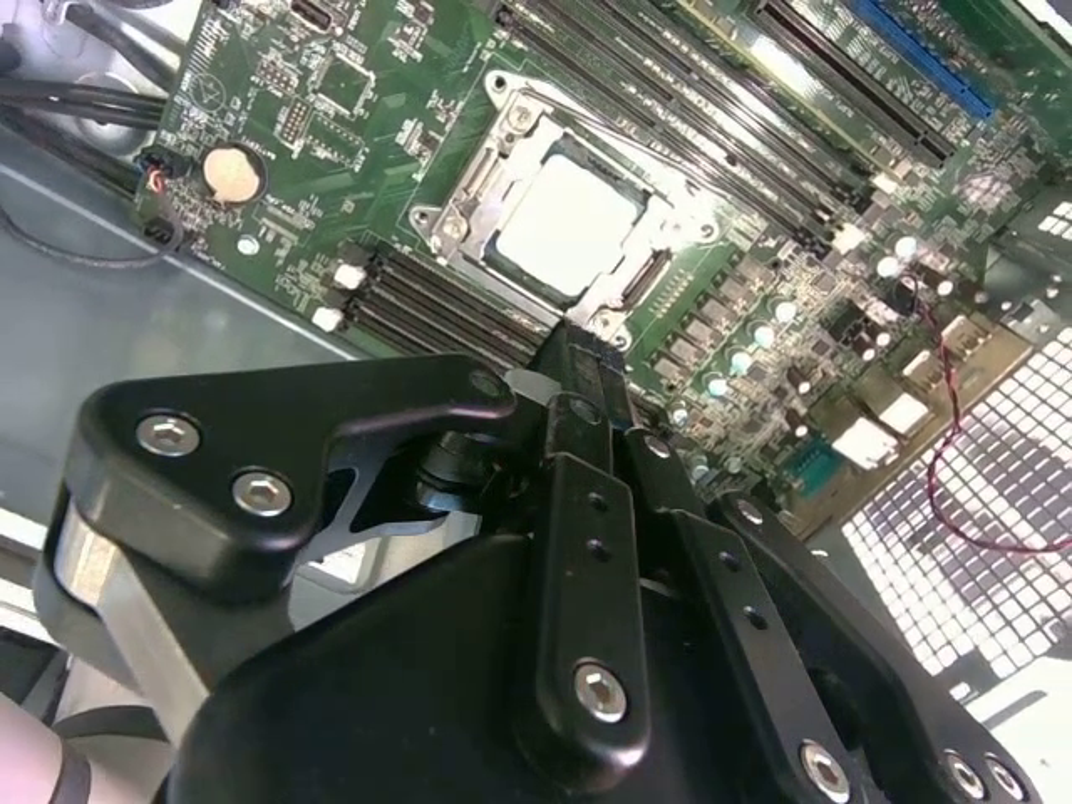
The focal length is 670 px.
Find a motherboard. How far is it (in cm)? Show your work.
Pixel: (739, 188)
Edges: (213, 265), (985, 265)
Span in pixels = 985 - 213 = 772 px
Real span ≈ 31.1 cm
Depth = focal length * real span / span in pixels = 670 * 31.1 / 772 = 27.0 cm
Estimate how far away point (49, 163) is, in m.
0.256
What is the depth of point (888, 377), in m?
0.274
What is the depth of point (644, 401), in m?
0.292
